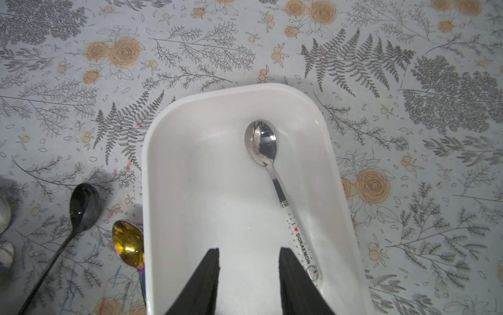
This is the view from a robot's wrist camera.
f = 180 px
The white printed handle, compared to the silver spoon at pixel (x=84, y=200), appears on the right side in the image.
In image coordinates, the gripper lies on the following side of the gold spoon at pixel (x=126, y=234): right.
